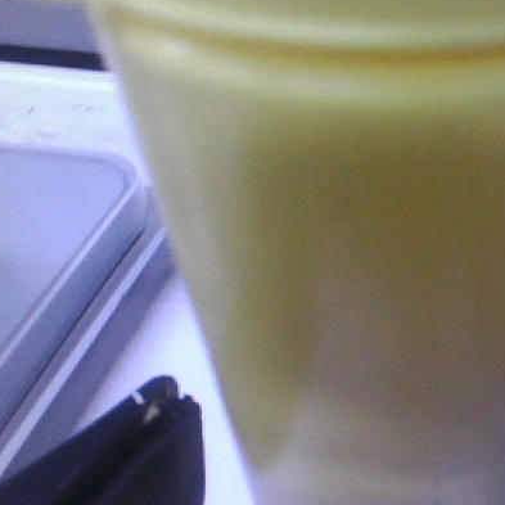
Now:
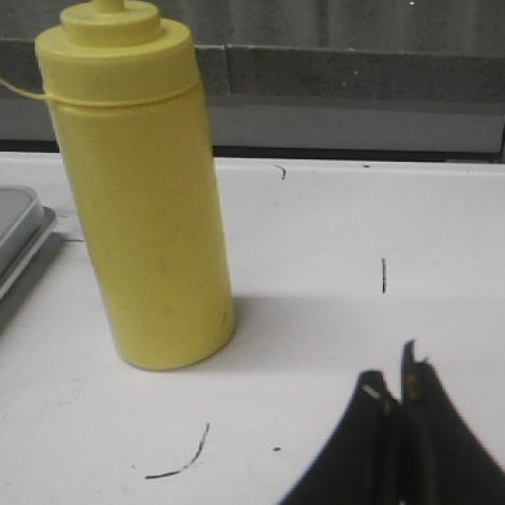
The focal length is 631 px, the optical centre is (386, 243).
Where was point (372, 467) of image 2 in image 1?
on the gripper
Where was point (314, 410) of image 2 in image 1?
out of view
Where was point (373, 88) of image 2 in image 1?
out of view
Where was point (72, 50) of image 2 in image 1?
out of view
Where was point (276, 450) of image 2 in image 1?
out of view
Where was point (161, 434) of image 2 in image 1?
out of view
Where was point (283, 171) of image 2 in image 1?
out of view
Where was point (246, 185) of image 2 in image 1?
hidden
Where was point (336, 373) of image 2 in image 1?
out of view
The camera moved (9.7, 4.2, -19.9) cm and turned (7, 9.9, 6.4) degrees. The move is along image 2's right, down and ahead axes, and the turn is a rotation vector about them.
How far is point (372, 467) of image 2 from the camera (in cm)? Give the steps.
Same point in image 1: it moves with the camera, so can't triangulate
Estimated depth ≈ 8.0 cm
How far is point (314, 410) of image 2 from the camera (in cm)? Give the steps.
Same point in image 1: out of view, so can't triangulate
Estimated depth ≈ 30.8 cm
